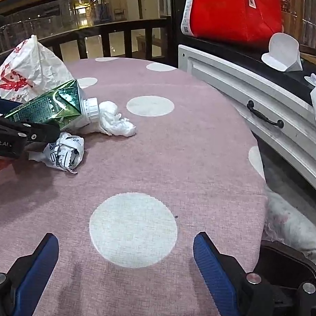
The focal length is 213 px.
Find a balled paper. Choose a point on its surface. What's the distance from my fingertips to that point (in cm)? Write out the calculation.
Where the fingertips would meet: pixel (129, 240), depth ≈ 12.9 cm
Balled paper: pixel (66, 153), depth ≈ 20.5 cm
Forward = object depth - fingertip depth = 20.5 - 12.9 = 7.6 cm
Right of the fingertips ≈ -6.3 cm
Down from the fingertips ≈ -6.5 cm
Straight-line distance = √(forward² + right² + down²) = √(7.6² + (-6.3)² + (-6.5)²) = 11.8 cm
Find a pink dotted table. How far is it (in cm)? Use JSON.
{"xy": [161, 172], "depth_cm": 20.3}
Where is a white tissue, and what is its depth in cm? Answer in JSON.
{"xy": [116, 122], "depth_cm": 23.8}
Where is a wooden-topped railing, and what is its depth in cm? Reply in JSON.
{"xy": [92, 37], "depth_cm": 99.2}
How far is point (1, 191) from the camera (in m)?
0.21
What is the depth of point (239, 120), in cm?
25.6
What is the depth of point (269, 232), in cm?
45.2
